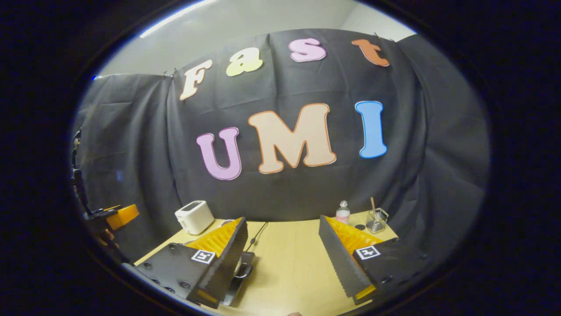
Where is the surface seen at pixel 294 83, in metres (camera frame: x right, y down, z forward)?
(0.065, -0.408, 0.556)

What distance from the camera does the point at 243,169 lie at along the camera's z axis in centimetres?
68.5

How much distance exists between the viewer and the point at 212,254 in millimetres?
66

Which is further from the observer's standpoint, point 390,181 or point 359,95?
point 390,181

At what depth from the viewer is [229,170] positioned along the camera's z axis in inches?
27.30

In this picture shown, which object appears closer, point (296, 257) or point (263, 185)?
point (296, 257)

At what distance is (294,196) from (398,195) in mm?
654

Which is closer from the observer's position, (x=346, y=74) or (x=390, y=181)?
(x=346, y=74)

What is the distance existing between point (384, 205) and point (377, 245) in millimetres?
832

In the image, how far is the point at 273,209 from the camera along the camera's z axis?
727 millimetres

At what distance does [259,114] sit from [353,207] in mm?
730

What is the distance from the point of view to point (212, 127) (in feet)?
2.145

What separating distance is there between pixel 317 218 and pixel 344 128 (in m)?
0.545

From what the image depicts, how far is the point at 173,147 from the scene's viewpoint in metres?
0.701

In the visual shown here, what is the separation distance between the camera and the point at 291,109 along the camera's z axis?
0.589 meters

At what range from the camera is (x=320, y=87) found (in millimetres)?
547

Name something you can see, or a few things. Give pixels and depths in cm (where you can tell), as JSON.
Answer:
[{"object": "bottle", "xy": [343, 213], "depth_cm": 51.8}, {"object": "cooktop", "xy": [239, 281]}, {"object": "toaster", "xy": [194, 216], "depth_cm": 58.1}]

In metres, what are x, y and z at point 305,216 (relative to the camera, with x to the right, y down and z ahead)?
(0.137, 0.342, 0.710)
